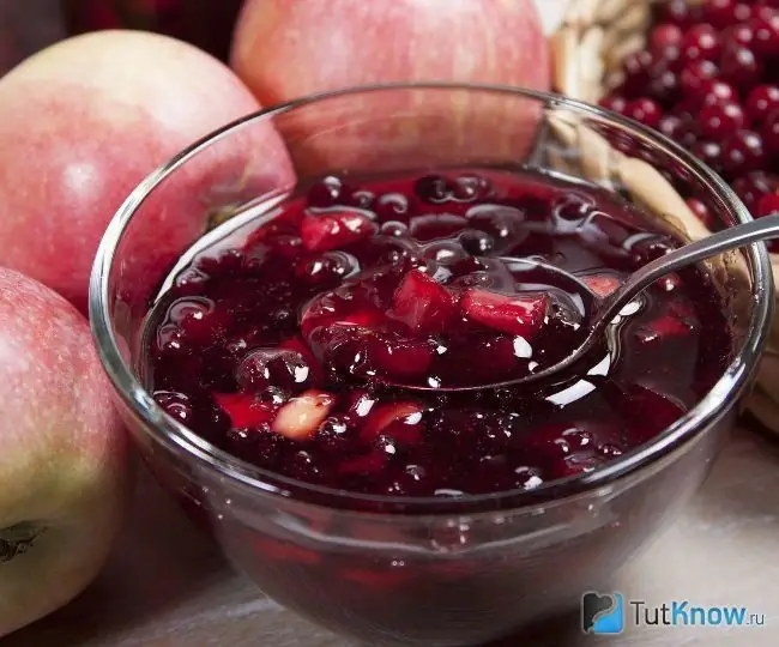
**Question:** Actual length of the diced apple piece at [507, 312], please.
(1) 14 cm (2) 4 cm (3) 7 cm (4) 2 cm
**Answer:** 4

**Question:** what's the real distance the bowl rim at [410, 503] to the diced apple piece at [507, 312]
(1) 12 cm (2) 7 cm
**Answer:** 2

**Question:** Give an estimate of the overall length of the bowl rim.
(1) 48 cm (2) 26 cm (3) 14 cm
**Answer:** 3

**Question:** From the camera, how far is the bowl rim?
(1) 31 cm (2) 16 cm (3) 60 cm
**Answer:** 1

